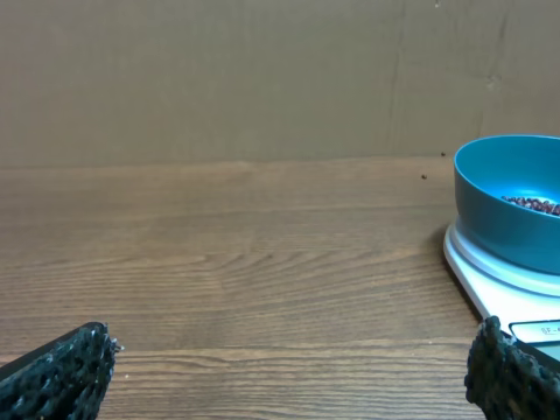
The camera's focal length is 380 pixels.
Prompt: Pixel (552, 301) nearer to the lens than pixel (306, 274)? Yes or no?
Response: yes

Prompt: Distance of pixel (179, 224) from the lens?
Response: roughly 18.2 inches

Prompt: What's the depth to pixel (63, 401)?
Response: roughly 3.2 inches

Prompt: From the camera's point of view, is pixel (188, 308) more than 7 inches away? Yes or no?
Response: yes

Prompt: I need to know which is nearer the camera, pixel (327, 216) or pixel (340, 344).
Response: pixel (340, 344)

